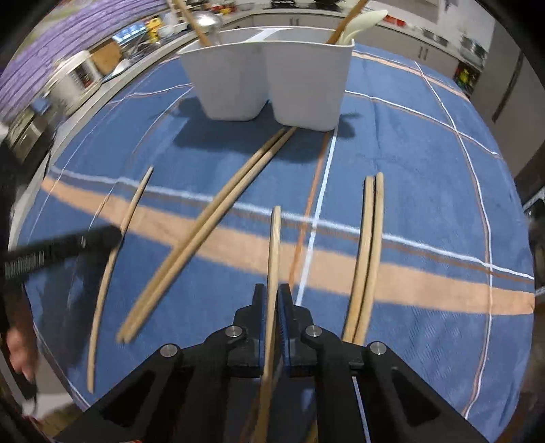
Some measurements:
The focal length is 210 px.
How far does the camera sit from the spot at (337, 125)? Maybe 6.8 in.
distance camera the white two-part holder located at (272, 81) Its depth is about 5.4 in.
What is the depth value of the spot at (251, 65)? 4.9 in from the camera.
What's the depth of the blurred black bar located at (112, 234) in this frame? Close to 5.8 in.
